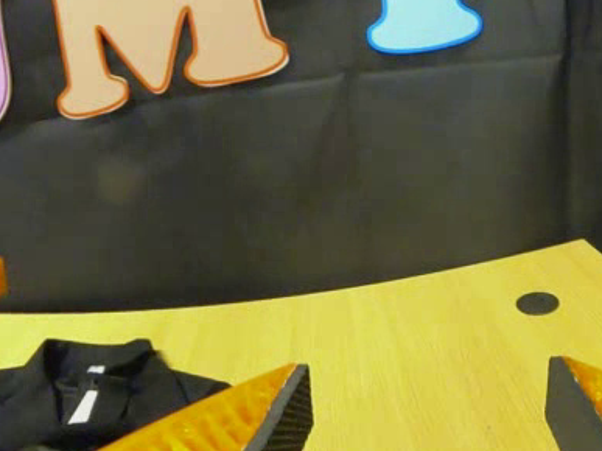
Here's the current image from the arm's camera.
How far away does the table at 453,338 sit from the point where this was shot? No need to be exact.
around 22 in
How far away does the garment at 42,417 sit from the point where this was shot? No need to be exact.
around 21 in
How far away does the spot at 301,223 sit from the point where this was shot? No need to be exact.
around 32 in
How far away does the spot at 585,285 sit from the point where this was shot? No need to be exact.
around 24 in
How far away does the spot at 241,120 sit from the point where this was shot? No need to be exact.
around 29 in
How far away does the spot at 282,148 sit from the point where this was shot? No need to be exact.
around 30 in
